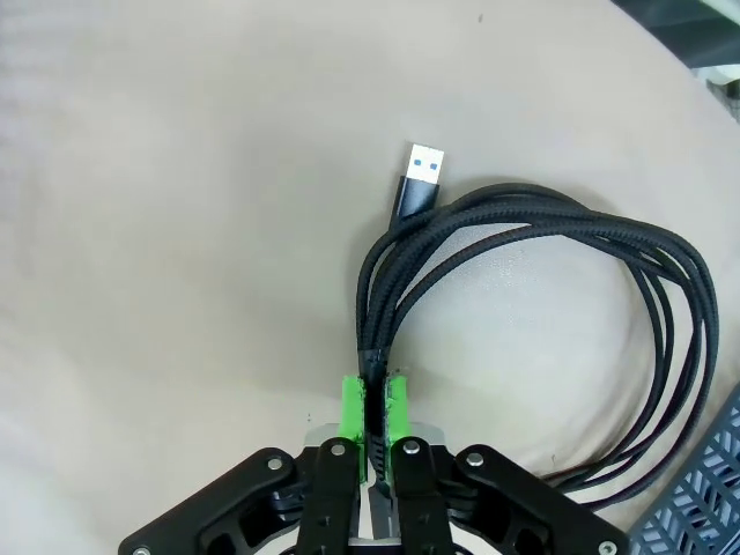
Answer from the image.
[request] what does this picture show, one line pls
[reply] A robot-style gripper pinching a bundled black USB cable above a light-coloured surface.
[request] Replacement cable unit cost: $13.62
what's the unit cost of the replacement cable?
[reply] The replacement cable costs $13.62 per unit.
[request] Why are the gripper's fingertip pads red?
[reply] They're green, not red.
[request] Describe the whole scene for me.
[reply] A black two-jaw gripper with green fingertip pads is holding a coiled black braided cable over a pale, plain surface. The cable loops out to the right, and its metal-tipped USB connector points up. Part of a blue-grey slotted plastic item shows at the lower right, with some dark and white things at the upper right corner.
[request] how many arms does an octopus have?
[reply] Eight.
[request] depth check: point (182,217) vs point (141,437), which is farther
[reply] Between point (141,437) and point (182,217), the one that lies farther from the camera is point (141,437).
[request] whats closer to the camera point (557,363) or point (533,201)
[reply] Weighing point (557,363) against point (533,201) for camera distance, the nearer is point (533,201).
